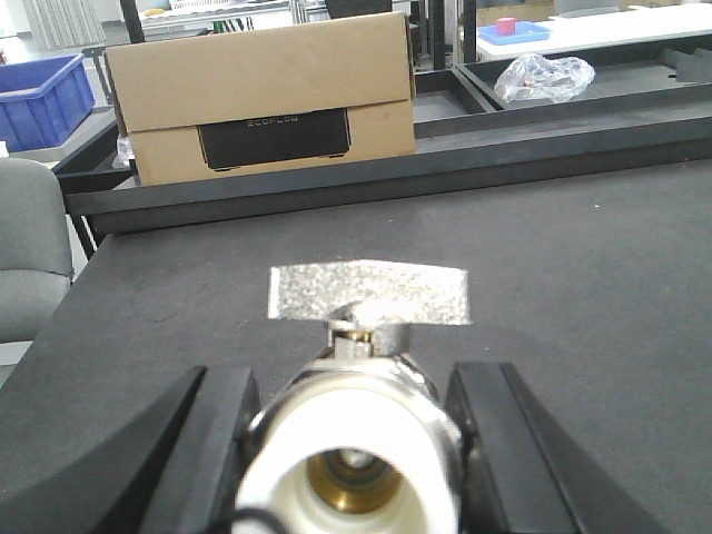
Checking the white-capped valve near [347, 473] against the dark bench near [579, 256], the one with less depth is the white-capped valve.
From where the picture was taken, the point at [25, 217] is about 113.5 cm away.
For the point at [286, 199] versus the point at [595, 104], closer to the camera is the point at [286, 199].
The Euclidean distance from the dark bench near [579, 256] to the white-capped valve near [347, 473] measures 71.7 cm.
Looking through the camera, the point at [77, 209] is about 92.3 cm away.
As far as I can tell, the point at [527, 77] is 155.3 cm from the camera.
The distance between the lens and the point at [47, 180] is 111.4 cm.
